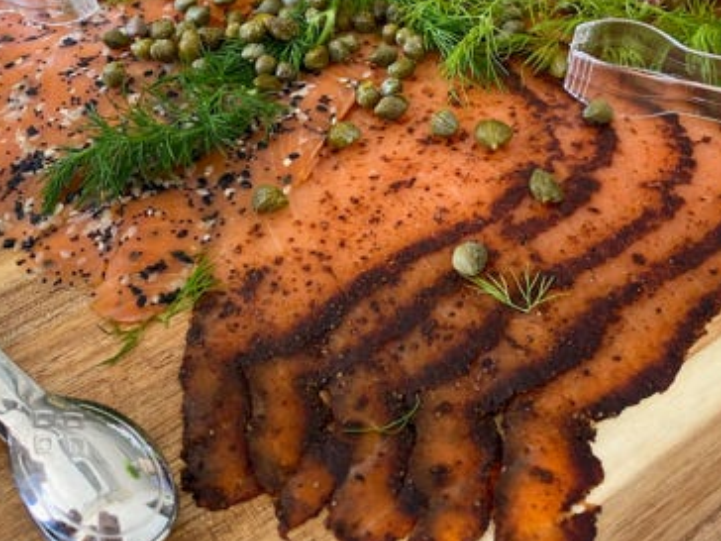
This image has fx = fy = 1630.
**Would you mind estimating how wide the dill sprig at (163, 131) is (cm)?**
about 2.9 cm

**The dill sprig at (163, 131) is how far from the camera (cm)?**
about 53.5 cm

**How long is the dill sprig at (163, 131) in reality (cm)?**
about 7.8 cm

